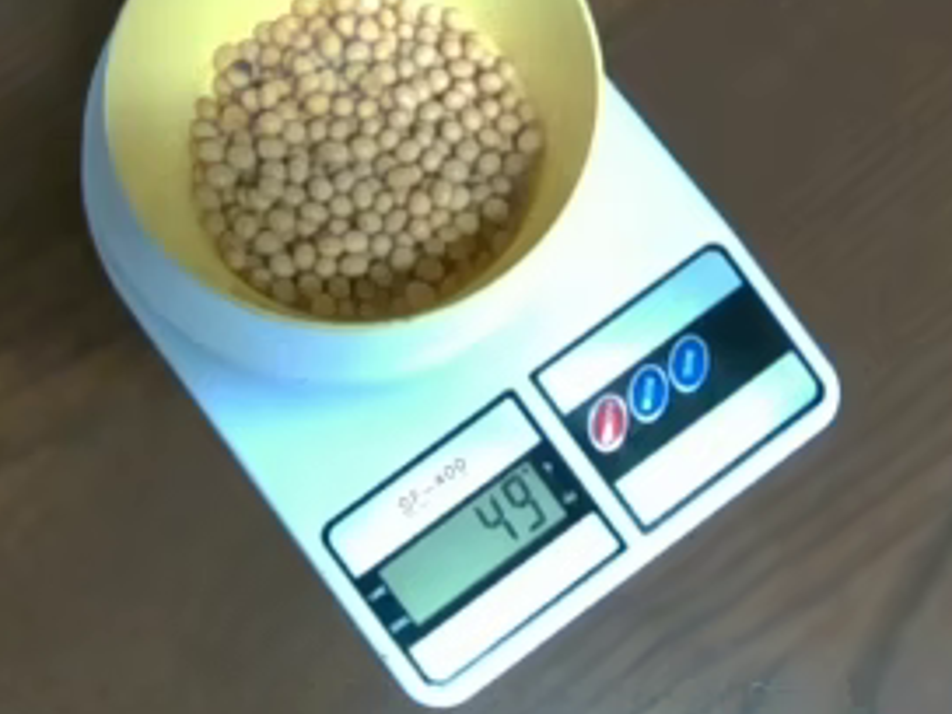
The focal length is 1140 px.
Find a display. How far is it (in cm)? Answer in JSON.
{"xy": [495, 530], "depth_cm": 31.6}
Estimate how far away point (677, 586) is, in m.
0.33
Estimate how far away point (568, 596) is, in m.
0.32
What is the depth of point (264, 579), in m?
0.33
